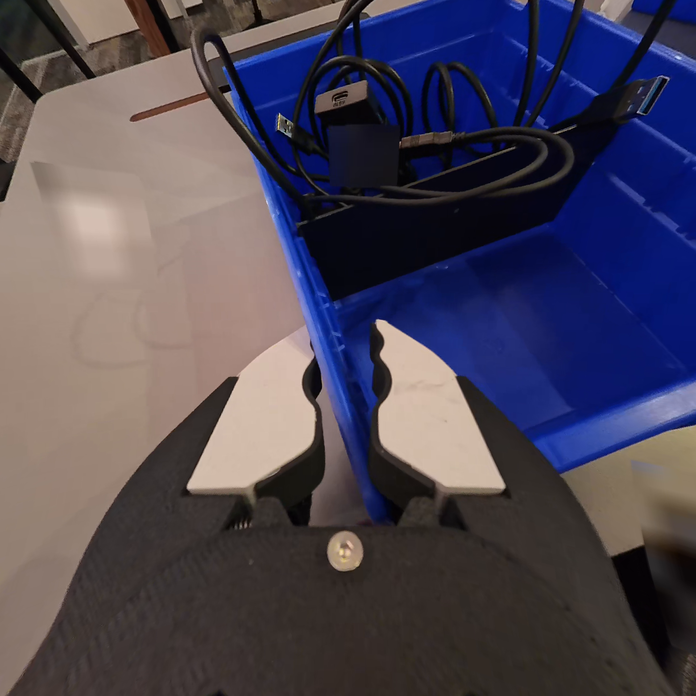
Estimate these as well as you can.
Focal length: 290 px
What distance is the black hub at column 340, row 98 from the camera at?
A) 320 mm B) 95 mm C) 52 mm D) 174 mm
D) 174 mm
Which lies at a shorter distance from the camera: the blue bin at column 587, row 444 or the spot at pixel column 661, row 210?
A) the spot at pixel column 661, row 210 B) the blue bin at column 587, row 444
B) the blue bin at column 587, row 444
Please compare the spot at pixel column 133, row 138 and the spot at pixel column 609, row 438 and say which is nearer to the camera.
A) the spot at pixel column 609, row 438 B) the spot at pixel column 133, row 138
A) the spot at pixel column 609, row 438
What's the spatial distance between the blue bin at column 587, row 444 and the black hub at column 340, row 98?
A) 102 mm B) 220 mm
B) 220 mm
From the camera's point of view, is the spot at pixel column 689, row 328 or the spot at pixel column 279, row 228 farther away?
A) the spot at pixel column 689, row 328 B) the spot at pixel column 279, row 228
A) the spot at pixel column 689, row 328
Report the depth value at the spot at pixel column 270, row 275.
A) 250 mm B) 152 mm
A) 250 mm
